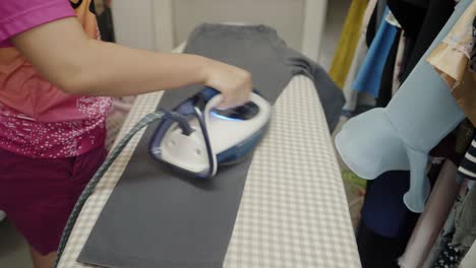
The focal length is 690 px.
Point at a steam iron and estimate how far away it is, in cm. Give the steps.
Pixel: (209, 133)
Edge pixels: (151, 152), (270, 114)
Size in pixels = √((270 - 151)² + (152 - 114)²) = 125 px
Real size ≈ 26.0 cm
Depth = focal length · real size / size in pixels = 690 · 26.0 / 125 = 143.5 cm
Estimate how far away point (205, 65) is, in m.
1.398
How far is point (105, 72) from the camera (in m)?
1.241
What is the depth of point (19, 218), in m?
1.602
